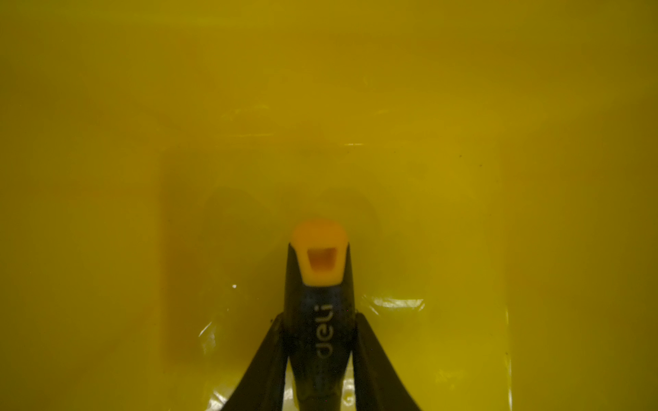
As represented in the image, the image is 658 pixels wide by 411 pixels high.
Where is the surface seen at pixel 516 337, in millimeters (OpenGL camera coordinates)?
(89, -60, -105)

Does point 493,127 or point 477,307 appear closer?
point 493,127

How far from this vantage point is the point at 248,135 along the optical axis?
0.090 metres

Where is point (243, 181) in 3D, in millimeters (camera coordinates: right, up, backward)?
(-33, 7, -98)

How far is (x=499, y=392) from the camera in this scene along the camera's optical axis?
0.367ft

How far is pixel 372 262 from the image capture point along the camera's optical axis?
4.18 inches

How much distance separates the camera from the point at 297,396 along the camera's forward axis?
0.085 meters

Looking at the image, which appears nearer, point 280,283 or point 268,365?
point 268,365

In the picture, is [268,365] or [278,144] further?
[278,144]

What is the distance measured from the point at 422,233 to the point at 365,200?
3.1 centimetres

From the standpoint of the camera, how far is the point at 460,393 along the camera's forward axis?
0.365ft

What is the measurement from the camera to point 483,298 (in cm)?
11.1

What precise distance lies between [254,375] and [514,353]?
4.65 inches

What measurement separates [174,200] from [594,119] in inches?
5.81

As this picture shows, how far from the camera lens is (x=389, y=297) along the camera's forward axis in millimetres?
108

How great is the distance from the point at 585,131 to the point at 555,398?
9.5cm

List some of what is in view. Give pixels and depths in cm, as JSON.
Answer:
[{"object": "screwdriver", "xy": [317, 321], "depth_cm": 7.7}]

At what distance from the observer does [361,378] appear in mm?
75
